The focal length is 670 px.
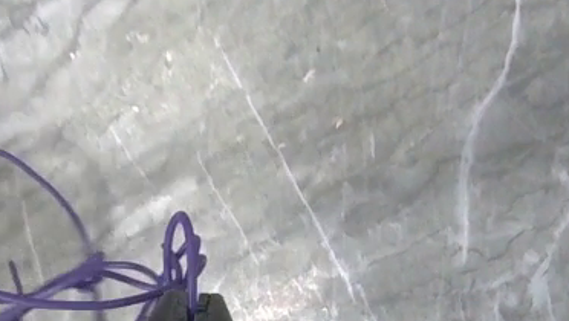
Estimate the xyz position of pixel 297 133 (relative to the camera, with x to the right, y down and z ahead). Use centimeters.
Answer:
(0.3, -0.8, 19.9)

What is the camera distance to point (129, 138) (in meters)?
0.21

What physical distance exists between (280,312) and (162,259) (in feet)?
0.14

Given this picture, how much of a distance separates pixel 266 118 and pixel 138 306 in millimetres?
78

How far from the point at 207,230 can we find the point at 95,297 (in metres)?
0.05

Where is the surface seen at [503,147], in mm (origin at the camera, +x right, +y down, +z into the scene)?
(60, -3, 191)

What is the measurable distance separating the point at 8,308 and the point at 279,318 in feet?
0.32

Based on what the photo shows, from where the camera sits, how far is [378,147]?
0.20 m

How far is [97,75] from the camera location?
20.5cm

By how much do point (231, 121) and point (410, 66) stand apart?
0.05m

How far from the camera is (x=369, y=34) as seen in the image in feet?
0.63

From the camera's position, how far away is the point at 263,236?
207 millimetres

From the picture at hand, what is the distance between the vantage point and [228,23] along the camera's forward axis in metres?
0.20

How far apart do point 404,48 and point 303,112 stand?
33mm

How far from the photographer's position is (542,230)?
7.64 inches

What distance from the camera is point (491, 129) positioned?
0.626 ft

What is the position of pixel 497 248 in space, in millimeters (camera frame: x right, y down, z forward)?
(61, 26, 197)

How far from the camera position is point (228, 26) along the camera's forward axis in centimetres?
19.6
